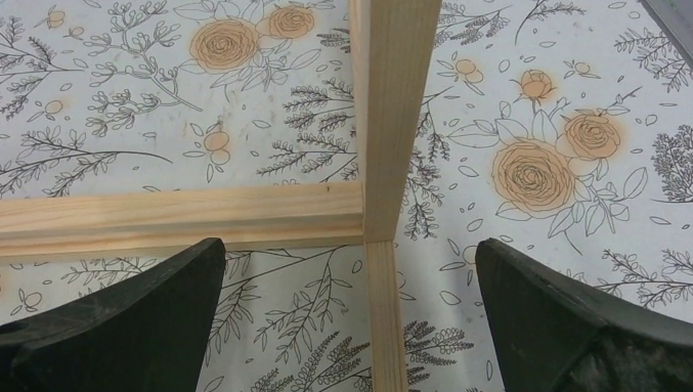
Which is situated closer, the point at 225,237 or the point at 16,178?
the point at 225,237

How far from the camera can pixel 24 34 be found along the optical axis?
26.1 cm

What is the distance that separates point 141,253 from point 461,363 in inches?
5.58

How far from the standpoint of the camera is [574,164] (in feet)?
0.698

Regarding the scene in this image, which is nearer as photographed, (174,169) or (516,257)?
(516,257)

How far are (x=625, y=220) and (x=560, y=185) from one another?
32 mm

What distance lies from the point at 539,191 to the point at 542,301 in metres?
0.122

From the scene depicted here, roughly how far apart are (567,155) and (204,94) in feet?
0.621

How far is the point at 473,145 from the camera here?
8.64 inches

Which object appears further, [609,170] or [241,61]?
[241,61]

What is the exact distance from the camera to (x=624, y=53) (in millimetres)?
241

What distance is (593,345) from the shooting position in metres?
0.077

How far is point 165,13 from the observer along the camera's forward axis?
0.265m

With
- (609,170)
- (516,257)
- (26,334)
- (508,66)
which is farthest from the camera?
(508,66)

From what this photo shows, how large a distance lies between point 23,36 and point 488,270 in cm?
29.0

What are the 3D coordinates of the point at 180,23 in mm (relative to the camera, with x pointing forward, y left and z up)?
(261, 98, 102)

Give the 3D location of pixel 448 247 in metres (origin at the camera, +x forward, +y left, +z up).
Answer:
(0.197, -0.046, -0.023)

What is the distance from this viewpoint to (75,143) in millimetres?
227

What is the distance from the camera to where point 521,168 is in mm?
213

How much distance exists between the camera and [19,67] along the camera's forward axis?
0.250 m

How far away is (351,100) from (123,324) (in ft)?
0.563

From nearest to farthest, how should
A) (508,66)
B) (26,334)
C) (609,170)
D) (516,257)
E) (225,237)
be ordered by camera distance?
(26,334), (516,257), (225,237), (609,170), (508,66)

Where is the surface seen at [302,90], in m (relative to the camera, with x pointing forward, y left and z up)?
(0.237, 0.023, 0.056)
